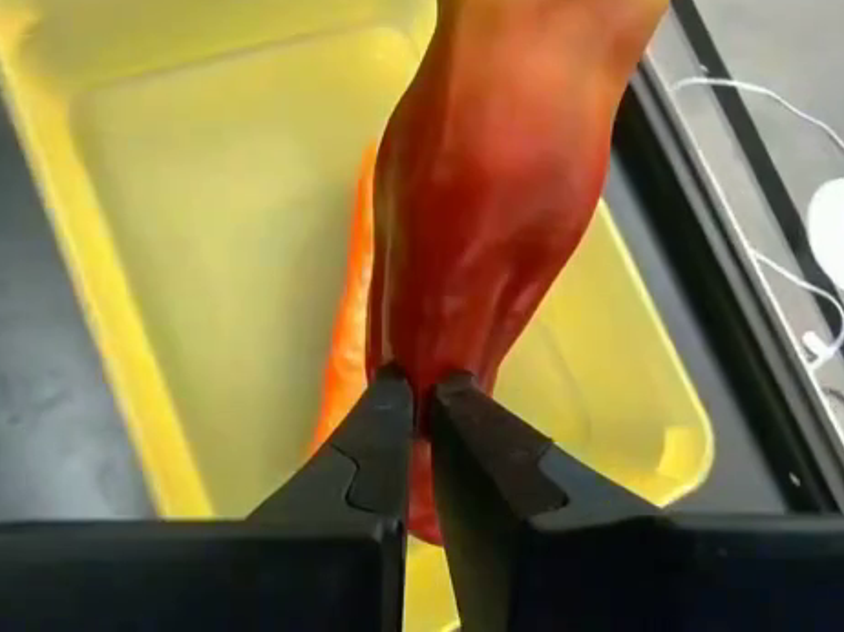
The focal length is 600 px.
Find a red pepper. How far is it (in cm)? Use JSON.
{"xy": [492, 163], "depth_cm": 9.8}
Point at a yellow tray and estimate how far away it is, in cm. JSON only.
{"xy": [203, 86], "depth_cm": 27.0}
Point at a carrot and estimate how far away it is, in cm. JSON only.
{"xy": [346, 379], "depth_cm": 23.2}
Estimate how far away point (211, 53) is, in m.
0.270
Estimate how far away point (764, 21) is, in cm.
150.3
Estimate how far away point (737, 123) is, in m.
1.415
